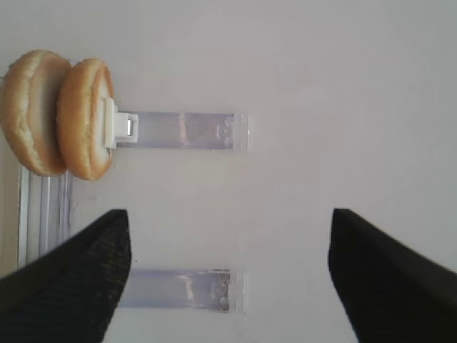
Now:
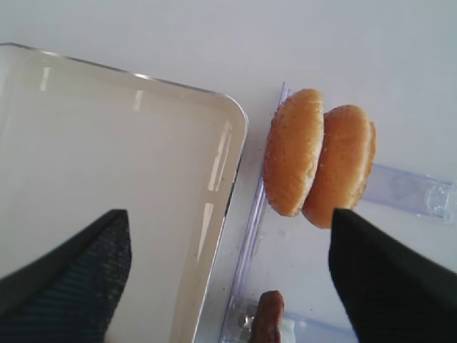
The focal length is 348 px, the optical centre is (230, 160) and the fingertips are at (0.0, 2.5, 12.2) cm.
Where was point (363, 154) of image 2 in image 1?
[82, 100]
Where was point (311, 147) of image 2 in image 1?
[16, 101]
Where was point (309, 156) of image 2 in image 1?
[15, 110]
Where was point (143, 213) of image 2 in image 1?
out of view
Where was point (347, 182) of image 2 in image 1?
[72, 128]
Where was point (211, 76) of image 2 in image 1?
out of view
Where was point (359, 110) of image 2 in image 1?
[88, 61]
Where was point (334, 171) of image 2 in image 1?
[62, 121]
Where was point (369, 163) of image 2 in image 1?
[91, 107]
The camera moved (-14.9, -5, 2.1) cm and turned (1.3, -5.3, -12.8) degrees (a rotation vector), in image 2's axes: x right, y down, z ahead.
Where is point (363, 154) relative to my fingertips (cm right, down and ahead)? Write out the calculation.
Match in image 1: (82, 100)
Lens distortion: small
Corrected for the turn = (82, 100) rotated by (-1.3, 5.3, 12.8) degrees = (134, 83)
Disparity in x = 134 - 363 = -229 px
Pixels from centre = 134 - 230 = -96 px
Depth = (focal length * move right - pixels from centre * move ahead) / disparity = (348 * (-14.9) - (-96) * 2.1) / (-229) = (-5185.2 - (-201.6)) / (-229) = -4983.6 / (-229) = 21.8 cm
Right of the camera = (x - centre x) * depth / focal length = (363 - 230) * 21.8 / 348 = 8.3 cm
Down from the camera = (y - centre y) * depth / focal length = (154 - 160) * 21.8 / 348 = -0.4 cm
From the fingertips = (right, down, depth) - fingertips = (8.3, -0.4, 21.8) - (0.0, 2.5, 12.2) = (8.3, -2.9, 9.6) cm
Between the fingers? no
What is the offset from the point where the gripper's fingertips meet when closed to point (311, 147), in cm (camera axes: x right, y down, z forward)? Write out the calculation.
Match in image 1: (16, 101)
Lens distortion: small
Corrected for the turn = (16, 101) rotated by (-1.3, 5.3, 12.8) degrees = (75, 72)
Disparity in x = 75 - 311 = -236 px
Pixels from centre = 75 - 230 = -155 px
Depth = (focal length * move right - pixels from centre * move ahead) / disparity = (348 * (-14.9) - (-155) * 2.1) / (-236) = (-5185.2 - (-325.5)) / (-236) = -4859.7 / (-236) = 20.6 cm
Right of the camera = (x - centre x) * depth / focal length = (311 - 230) * 20.6 / 348 = 4.8 cm
Down from the camera = (y - centre y) * depth / focal length = (147 - 160) * 20.6 / 348 = -0.8 cm
From the fingertips = (right, down, depth) - fingertips = (4.8, -0.8, 20.6) - (0.0, 2.5, 12.2) = (4.8, -3.3, 8.4) cm
Between the fingers? no
